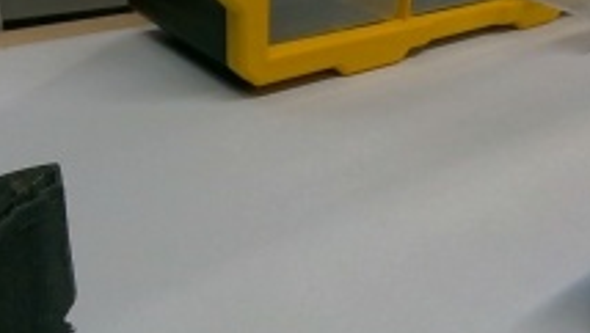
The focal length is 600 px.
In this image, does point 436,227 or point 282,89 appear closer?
point 436,227

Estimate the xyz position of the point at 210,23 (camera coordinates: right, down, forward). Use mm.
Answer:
(-47, -81, 341)

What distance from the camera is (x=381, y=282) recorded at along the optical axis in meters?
0.215

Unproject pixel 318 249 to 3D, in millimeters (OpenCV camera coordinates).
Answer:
(9, 32, 230)

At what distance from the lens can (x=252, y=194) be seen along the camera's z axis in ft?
0.854

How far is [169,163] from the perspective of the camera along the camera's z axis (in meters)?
0.280

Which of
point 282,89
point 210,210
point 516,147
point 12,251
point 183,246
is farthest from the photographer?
point 282,89

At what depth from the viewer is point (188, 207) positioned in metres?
0.250

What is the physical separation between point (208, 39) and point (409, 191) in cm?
15.7

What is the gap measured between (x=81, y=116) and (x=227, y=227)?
124 millimetres

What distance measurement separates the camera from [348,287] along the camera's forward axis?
0.212 meters

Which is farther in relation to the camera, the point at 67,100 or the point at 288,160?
the point at 67,100

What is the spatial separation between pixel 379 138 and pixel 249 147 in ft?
0.222

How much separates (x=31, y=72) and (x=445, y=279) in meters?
0.274

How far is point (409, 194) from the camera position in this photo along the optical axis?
266 mm

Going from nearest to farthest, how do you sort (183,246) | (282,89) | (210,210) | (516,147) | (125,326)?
(125,326) < (183,246) < (210,210) < (516,147) < (282,89)

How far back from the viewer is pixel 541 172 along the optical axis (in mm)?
288

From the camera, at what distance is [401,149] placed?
11.81 inches

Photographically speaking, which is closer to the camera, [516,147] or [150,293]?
[150,293]

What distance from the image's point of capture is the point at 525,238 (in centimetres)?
24.1

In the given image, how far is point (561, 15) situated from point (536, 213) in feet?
1.088

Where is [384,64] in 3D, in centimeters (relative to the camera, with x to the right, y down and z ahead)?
(6.0, -6.7, 39.6)

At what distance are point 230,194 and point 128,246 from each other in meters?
0.051
